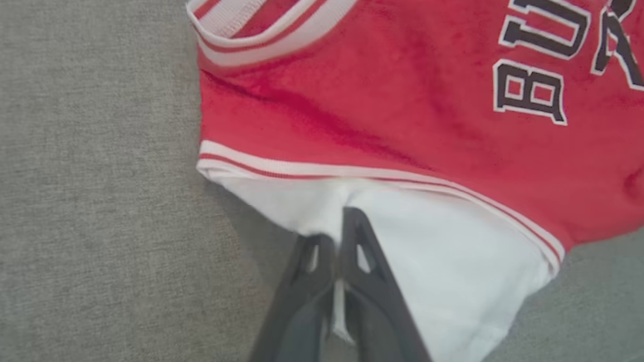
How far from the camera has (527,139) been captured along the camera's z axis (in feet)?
0.676

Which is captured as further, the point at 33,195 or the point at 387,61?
the point at 387,61

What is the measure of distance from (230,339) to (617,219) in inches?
7.89

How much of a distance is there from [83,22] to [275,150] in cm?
10.5

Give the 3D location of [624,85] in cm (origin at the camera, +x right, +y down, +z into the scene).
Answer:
(18.2, -5.8, 23.1)

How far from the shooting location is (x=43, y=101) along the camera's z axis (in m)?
0.168

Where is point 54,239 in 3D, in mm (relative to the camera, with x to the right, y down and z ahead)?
(-99, 22, 155)

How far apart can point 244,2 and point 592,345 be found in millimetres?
240

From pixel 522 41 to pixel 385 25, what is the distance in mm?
77

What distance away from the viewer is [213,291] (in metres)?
0.164

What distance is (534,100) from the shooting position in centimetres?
20.9

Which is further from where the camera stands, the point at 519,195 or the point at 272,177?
the point at 519,195

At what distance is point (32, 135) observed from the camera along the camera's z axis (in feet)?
0.535

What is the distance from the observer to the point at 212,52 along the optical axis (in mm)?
170

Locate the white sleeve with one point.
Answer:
(434,262)

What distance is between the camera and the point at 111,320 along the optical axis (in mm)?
152

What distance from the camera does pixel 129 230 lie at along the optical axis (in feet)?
0.532

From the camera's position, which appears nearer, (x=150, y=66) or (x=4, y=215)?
(x=4, y=215)
